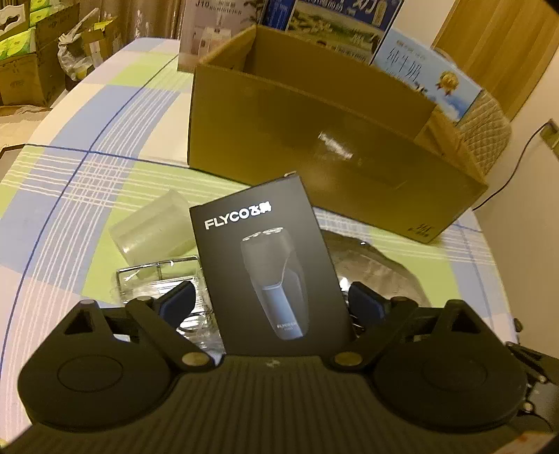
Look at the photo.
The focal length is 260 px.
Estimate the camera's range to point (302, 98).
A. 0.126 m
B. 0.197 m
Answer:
B.
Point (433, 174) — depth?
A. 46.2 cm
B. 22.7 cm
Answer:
B.
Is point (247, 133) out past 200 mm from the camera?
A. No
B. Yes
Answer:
B.
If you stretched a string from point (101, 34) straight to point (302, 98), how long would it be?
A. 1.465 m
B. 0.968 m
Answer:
B.
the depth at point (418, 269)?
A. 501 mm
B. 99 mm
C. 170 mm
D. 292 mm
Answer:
D.
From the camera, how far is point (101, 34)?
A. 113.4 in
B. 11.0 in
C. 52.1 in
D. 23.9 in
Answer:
D.
